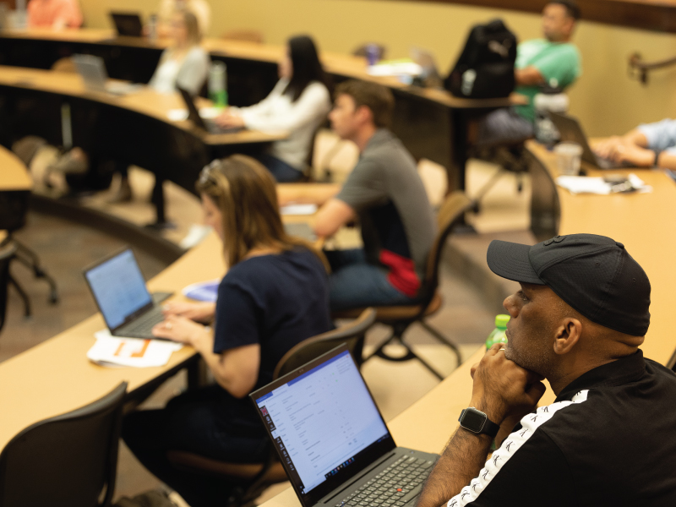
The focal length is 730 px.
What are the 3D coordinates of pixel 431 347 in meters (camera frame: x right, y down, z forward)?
(0.48, 0.48, 3.74)

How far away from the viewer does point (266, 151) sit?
4426 mm

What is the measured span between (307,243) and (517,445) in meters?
1.27

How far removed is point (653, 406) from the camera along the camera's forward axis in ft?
3.77

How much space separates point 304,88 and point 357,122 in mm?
1470

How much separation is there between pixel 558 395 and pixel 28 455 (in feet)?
3.58

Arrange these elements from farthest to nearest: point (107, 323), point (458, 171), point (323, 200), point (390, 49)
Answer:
1. point (390, 49)
2. point (458, 171)
3. point (323, 200)
4. point (107, 323)

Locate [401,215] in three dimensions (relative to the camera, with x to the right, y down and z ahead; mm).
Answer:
(264, -159, 3029)

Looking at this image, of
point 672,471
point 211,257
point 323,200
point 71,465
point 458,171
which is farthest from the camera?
point 458,171

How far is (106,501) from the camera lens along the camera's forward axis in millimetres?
1867

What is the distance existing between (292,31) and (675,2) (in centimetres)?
452

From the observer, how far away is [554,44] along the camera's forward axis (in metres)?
5.05

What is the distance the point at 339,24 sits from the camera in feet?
25.7

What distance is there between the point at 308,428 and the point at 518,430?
42cm

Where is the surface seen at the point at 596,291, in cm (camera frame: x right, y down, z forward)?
(40, 6, 113)

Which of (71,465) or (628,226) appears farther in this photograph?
(628,226)

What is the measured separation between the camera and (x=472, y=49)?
14.9 feet

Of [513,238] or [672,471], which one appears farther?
[513,238]

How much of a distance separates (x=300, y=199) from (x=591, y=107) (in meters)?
3.33

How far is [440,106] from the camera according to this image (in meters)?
4.62

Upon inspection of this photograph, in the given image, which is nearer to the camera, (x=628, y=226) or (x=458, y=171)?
(x=628, y=226)

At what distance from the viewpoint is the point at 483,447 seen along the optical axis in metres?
1.27

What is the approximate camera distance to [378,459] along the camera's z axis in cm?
151
